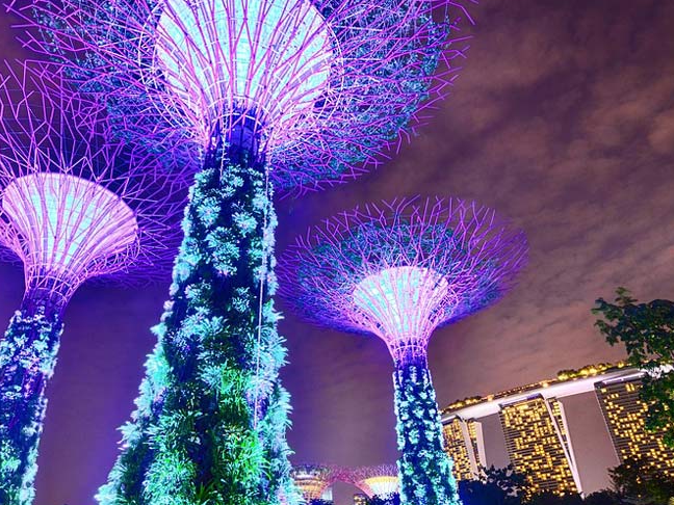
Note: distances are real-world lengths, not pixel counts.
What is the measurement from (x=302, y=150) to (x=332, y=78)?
2.95m

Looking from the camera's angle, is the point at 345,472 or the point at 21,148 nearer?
the point at 21,148

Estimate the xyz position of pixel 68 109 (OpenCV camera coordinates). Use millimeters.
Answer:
(-8207, -4348, 14705)

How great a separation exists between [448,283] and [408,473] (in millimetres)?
8338

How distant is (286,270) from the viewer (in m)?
23.1

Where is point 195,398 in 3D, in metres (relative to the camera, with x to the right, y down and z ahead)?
(-2.42, 2.49, 8.09)

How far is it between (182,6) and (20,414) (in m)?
12.0

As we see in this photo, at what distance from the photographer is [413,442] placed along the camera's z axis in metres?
19.2

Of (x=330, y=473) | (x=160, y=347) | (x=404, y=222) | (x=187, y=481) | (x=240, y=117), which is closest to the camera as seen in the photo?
(x=187, y=481)

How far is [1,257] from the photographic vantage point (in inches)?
759

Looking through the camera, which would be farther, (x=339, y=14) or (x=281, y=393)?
(x=339, y=14)

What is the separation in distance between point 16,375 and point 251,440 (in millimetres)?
10016

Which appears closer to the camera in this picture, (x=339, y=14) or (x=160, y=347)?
(x=160, y=347)

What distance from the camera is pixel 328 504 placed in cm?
4315

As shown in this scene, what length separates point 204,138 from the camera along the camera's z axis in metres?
11.7

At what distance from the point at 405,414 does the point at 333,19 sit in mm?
14840

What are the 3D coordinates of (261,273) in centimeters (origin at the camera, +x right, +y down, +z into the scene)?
(-155, 44, 990)

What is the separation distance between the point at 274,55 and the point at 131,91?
14.1 ft

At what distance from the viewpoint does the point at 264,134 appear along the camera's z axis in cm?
1178

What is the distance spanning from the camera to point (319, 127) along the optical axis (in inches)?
548

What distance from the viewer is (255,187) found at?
10.8 m

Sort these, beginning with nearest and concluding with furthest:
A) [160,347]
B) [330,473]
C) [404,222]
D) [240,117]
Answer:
[160,347] → [240,117] → [404,222] → [330,473]

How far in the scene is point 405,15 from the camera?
11856 millimetres
